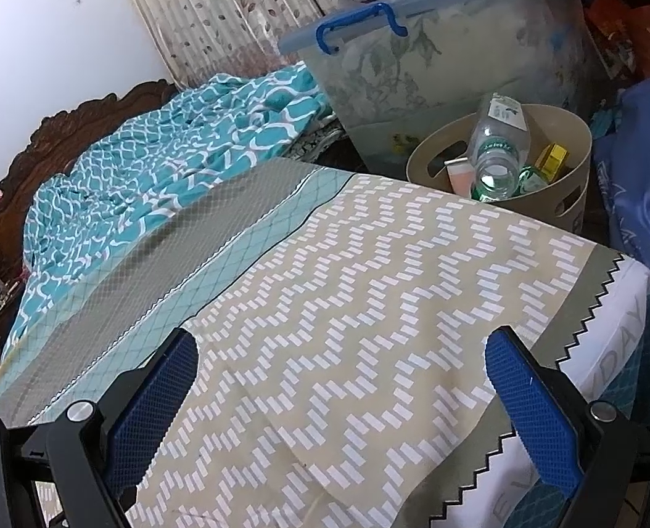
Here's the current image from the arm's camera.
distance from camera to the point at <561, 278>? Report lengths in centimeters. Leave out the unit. 19
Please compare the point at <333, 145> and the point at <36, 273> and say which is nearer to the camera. point at <333, 145>
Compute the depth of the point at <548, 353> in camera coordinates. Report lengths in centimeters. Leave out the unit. 17
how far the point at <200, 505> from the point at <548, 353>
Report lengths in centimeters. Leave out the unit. 21
